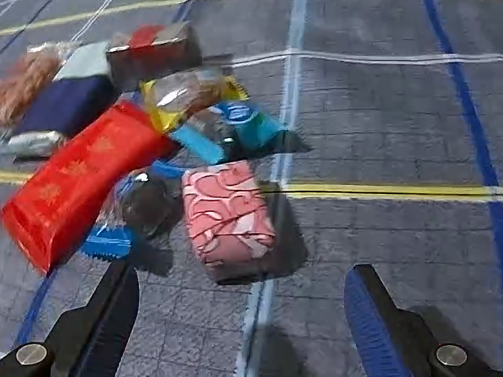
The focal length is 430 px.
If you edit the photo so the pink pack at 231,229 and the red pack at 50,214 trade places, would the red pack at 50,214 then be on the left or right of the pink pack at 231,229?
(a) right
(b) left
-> a
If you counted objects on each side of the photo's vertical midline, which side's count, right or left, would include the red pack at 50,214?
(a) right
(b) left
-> b
